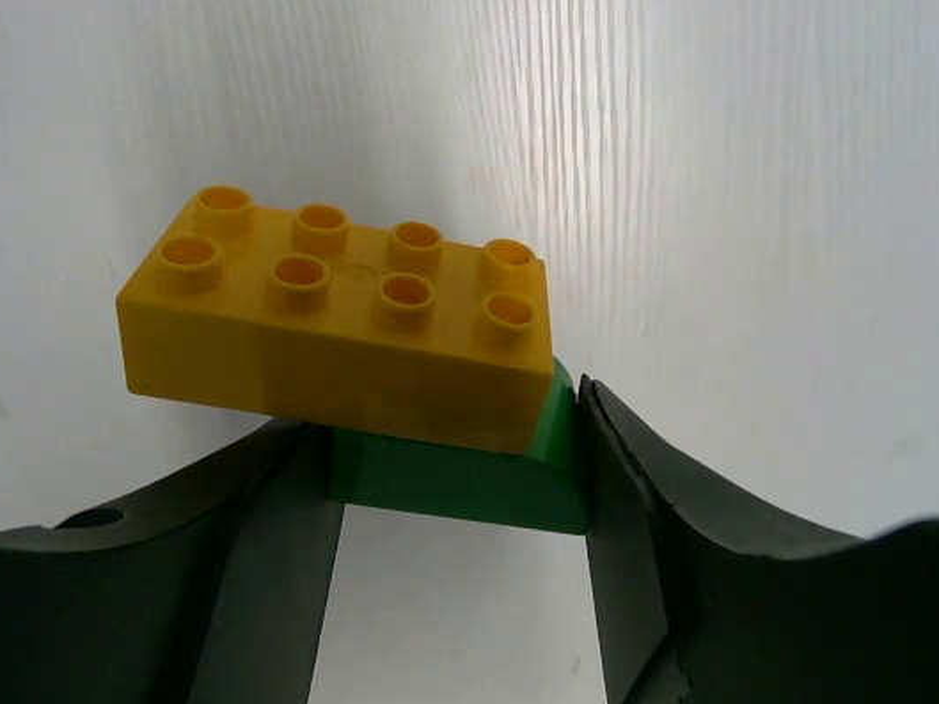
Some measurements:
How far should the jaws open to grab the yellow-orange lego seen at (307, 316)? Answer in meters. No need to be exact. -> approx. 0.03 meters
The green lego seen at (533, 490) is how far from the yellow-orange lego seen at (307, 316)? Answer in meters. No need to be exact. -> approx. 0.05 meters
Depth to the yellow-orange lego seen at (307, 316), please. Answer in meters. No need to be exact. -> approx. 0.10 meters
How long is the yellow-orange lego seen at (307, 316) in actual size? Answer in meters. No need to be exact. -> approx. 0.06 meters
